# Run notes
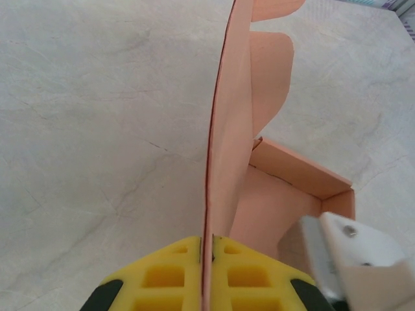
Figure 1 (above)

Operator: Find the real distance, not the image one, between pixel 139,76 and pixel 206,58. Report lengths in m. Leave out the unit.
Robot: 0.087
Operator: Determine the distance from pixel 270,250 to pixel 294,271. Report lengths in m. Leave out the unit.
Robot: 0.166
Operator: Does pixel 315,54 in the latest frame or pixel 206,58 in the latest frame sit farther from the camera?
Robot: pixel 315,54 in the latest frame
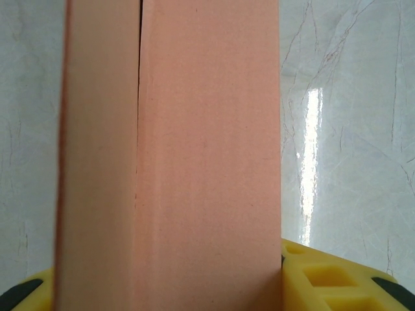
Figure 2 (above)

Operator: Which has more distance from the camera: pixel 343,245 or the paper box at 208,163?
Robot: pixel 343,245
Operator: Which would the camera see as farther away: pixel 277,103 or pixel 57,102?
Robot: pixel 57,102
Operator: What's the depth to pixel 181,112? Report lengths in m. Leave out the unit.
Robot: 0.068
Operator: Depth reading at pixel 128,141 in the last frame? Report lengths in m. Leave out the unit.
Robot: 0.062
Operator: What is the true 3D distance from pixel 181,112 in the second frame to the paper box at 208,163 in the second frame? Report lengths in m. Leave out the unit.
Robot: 0.015
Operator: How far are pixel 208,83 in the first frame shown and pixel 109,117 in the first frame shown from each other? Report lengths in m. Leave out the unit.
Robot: 0.115
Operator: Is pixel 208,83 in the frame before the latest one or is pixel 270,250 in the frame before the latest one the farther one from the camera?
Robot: pixel 208,83 in the frame before the latest one
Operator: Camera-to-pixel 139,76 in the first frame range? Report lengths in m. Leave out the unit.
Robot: 0.254
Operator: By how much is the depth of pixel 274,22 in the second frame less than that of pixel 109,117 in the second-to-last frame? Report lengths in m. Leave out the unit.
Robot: 0.153
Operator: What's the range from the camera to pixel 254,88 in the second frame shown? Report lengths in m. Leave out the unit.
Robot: 0.071
